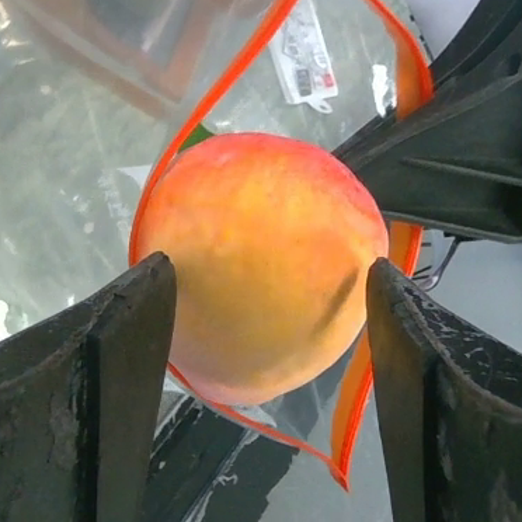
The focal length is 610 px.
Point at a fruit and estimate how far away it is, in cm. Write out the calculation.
Position in the image: (260, 218)
Opposite edges: (220, 135), (309, 381)
Apparent span = √((309 − 220)² + (381 − 135)²) = 262 px
Real span ≈ 6.7 cm
Depth = focal length × real span ÷ apparent span = 610 × 6.7 ÷ 262 = 15.6 cm
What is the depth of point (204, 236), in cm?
14.4
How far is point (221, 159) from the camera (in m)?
0.153
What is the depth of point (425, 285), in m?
0.657
